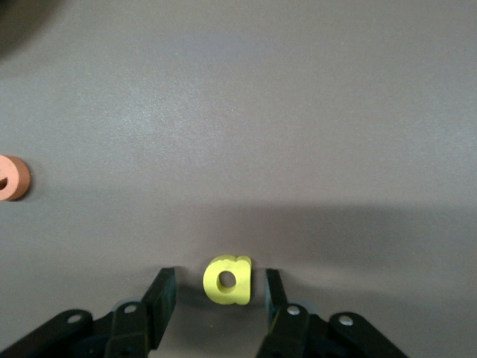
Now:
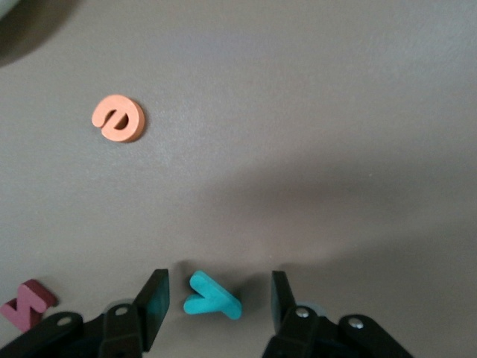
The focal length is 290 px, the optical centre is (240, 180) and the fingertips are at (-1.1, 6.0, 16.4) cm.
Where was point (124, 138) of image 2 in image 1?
[5, 197]
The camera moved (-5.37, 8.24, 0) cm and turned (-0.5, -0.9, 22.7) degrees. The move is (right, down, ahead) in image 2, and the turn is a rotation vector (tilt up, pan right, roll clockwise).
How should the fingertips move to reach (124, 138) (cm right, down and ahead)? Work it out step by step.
Same point in image 1: (5, 197)
Lens distortion: small
With the camera's turn undone = (5, 197) rotated by (0.5, 0.9, -22.7) degrees = (37, 282)
Disparity in y = 282 - 138 = 144 px
Pixels from centre = 282 - 180 = 102 px
Depth = (focal length * move down - pixels from centre * move ahead) / disparity = (290 * 8.24 - 102 * 0) / 144 = (2389.6 - 0) / 144 = 2389.6 / 144 = 16.6 cm
Right of the camera = (x - centre x) * depth / focal length = (124 - 240) * 16.6 / 290 = -6.6 cm
Down from the camera = (y - centre y) * depth / focal length = (138 - 180) * 16.6 / 290 = -2.4 cm
Offset = (right, down, depth) - fingertips = (-6.6, -2.4, 16.6) - (-1.1, 6.0, 16.4) = (-5.5, -8.4, 0.2) cm
Is that point where the fingertips would close? no
